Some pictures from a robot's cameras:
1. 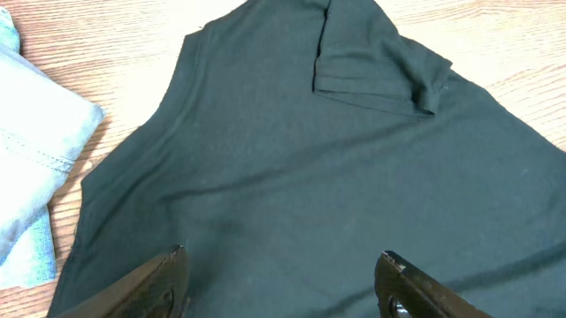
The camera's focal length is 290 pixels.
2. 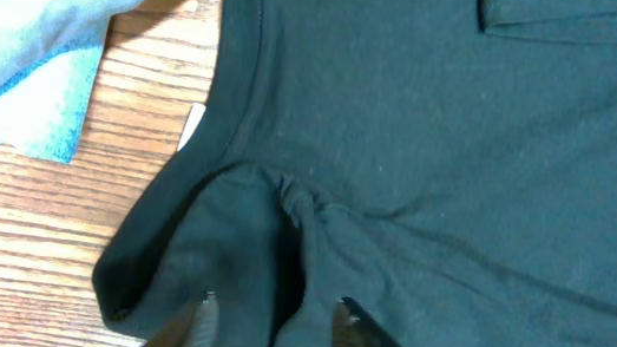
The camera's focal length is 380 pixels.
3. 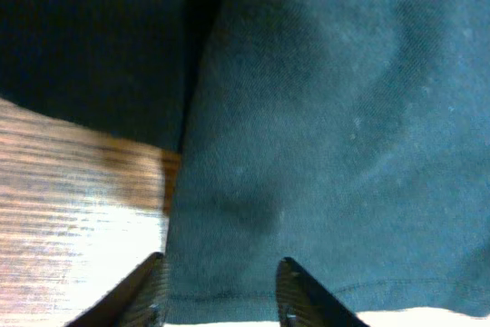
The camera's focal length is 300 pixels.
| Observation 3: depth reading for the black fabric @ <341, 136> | 11.0 centimeters |
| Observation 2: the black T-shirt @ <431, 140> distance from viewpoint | 21.1 centimeters |
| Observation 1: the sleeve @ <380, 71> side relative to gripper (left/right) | Right |
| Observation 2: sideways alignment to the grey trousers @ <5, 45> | Left: 9.2 centimeters |
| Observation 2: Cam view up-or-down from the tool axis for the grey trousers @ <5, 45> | Up |
